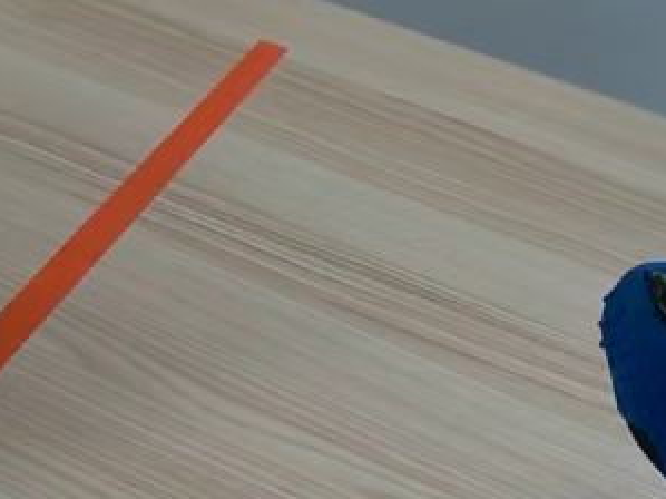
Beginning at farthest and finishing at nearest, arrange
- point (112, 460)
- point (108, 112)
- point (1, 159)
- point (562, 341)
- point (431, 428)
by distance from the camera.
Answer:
1. point (108, 112)
2. point (1, 159)
3. point (562, 341)
4. point (431, 428)
5. point (112, 460)

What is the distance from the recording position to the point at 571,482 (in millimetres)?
362

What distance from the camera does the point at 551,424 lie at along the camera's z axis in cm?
38.0

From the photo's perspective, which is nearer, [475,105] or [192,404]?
[192,404]

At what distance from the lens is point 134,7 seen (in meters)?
0.556

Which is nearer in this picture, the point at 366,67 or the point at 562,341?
the point at 562,341

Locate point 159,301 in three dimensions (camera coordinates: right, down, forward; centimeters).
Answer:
(-8.0, 2.4, 40.3)

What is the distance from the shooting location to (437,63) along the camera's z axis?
0.547m

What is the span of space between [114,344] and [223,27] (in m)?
0.247

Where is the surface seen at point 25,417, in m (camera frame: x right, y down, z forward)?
(-0.126, 0.069, 0.356)

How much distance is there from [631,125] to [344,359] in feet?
0.828

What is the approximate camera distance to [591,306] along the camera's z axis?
1.402 feet

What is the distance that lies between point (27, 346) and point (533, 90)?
0.333 metres

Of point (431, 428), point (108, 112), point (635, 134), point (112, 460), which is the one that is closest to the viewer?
point (112, 460)

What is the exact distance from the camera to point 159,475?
0.346 meters

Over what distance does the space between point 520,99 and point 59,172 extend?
0.273 metres

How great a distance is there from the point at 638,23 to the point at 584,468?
3.317 ft

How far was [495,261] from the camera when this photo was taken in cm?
44.1

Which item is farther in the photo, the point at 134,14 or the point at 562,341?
the point at 134,14

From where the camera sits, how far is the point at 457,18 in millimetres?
1151

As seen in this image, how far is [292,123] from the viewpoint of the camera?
1.628 feet

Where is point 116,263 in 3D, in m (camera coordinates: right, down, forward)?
(-0.103, 0.007, 0.415)

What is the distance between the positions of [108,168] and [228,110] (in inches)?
3.15
